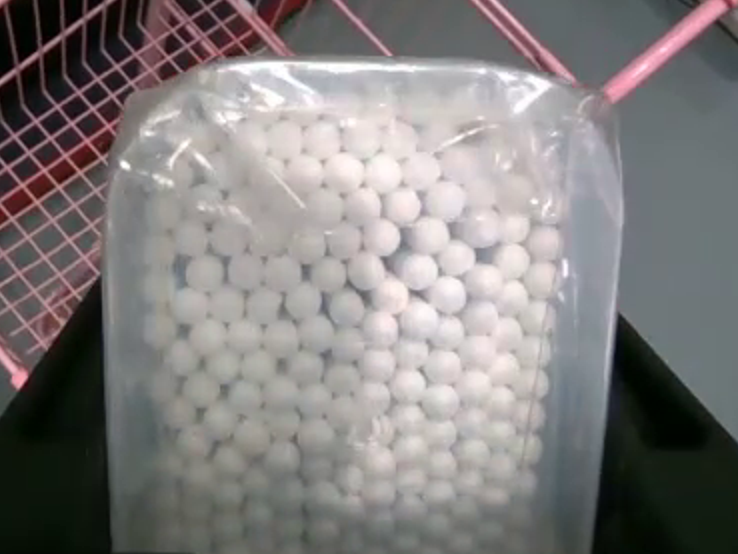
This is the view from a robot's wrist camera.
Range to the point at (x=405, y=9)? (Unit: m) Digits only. 1.50
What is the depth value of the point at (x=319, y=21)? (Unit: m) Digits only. 1.34
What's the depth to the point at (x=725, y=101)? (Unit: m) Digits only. 1.59
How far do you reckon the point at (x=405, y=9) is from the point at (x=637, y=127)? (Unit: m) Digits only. 0.57
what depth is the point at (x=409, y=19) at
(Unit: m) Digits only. 1.49
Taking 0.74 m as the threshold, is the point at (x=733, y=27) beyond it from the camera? yes
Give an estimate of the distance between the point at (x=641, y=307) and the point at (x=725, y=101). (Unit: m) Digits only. 0.55
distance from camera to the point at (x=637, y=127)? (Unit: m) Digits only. 1.50
